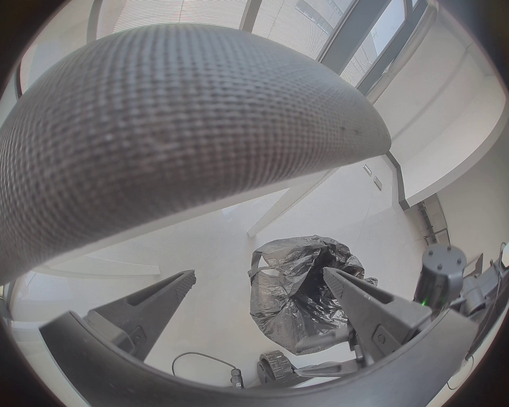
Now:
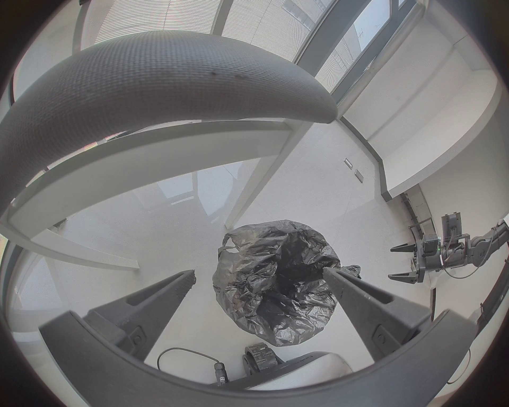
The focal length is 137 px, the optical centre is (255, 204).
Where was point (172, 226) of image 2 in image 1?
[194, 231]
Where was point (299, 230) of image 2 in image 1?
[328, 245]
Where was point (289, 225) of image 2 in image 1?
[319, 242]
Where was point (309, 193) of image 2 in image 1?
[329, 200]
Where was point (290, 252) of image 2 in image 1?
[316, 266]
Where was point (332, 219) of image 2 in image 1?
[351, 227]
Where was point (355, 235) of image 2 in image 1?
[372, 245]
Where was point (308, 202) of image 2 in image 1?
[328, 209]
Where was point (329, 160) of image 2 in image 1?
[349, 166]
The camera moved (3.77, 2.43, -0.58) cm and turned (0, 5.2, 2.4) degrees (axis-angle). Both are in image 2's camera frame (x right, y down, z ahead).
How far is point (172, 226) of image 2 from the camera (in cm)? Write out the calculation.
Same point in image 1: (194, 231)
Lens distortion: too large to triangulate
Depth ≈ 40.0 cm
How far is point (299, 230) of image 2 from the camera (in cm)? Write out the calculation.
Same point in image 1: (328, 245)
Lens distortion: too large to triangulate
Depth ≈ 26.7 cm
